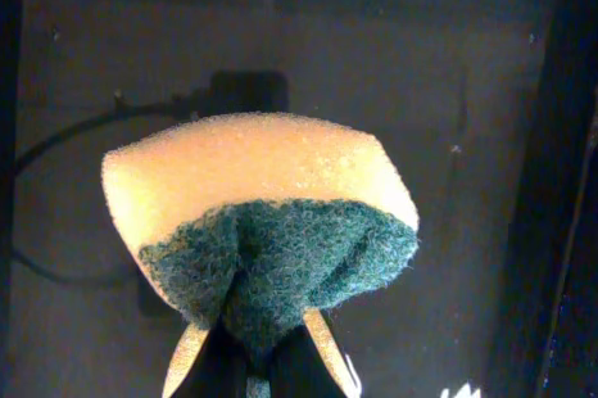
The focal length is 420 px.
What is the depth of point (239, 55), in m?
0.119
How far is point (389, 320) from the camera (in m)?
0.132
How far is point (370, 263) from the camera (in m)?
0.081
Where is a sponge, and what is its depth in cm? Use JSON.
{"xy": [266, 216], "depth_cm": 7.1}
